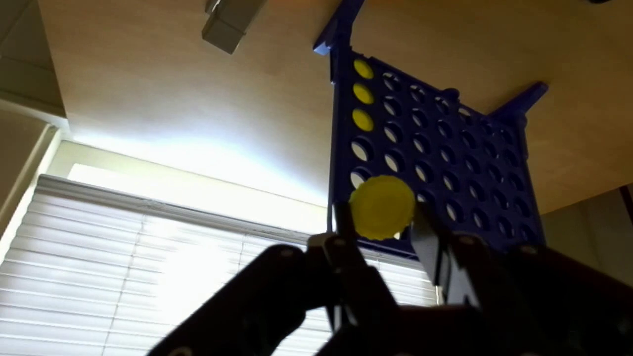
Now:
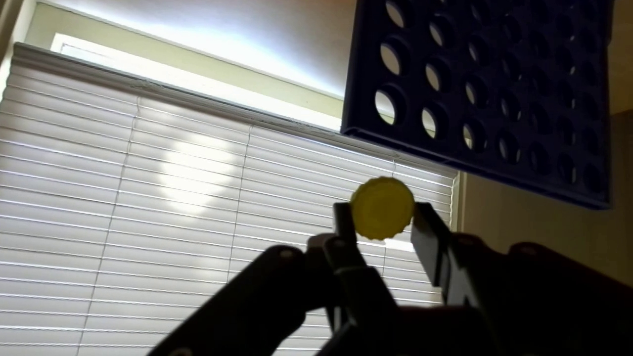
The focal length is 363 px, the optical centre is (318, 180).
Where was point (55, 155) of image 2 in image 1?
[61, 272]
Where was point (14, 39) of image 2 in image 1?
[39, 172]
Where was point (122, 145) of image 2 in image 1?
[125, 259]
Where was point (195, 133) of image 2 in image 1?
[192, 244]
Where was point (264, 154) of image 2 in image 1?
hidden
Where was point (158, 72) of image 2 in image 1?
[161, 192]
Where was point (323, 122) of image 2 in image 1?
[310, 228]
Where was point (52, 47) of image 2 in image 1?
[69, 176]
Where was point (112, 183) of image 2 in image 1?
[113, 297]
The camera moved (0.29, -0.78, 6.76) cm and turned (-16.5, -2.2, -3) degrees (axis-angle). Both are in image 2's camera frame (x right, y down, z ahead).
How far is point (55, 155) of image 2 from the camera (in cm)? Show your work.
Match in image 1: (61, 272)
Lens distortion: small
Corrected for the turn = (61, 272) rotated by (16.5, 2.2, 3) degrees = (86, 152)
Disparity in x = 86 − 55 = 31 px
Pixels from centre = 86 − 318 = -232 px
Depth = (focal length × move right − pixels from centre × move ahead) ÷ disparity = (363 × 0.29 − (-232) × 6.76) ÷ 31 = (105.27 − (-1568.32)) ÷ 31 = 1673.59 ÷ 31 = 54.0 cm
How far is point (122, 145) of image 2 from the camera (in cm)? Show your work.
Match in image 1: (125, 259)
Lens distortion: small
Corrected for the turn = (125, 259) rotated by (16.5, 2.2, 3) degrees = (144, 143)
Disparity in x = 144 − 122 = 22 px
Pixels from centre = 144 − 318 = -174 px
Depth = (focal length × move right − pixels from centre × move ahead) ÷ disparity = (363 × 0.29 − (-174) × 6.76) ÷ 22 = (105.27 − (-1176.24)) ÷ 22 = 1281.51 ÷ 22 = 58.3 cm
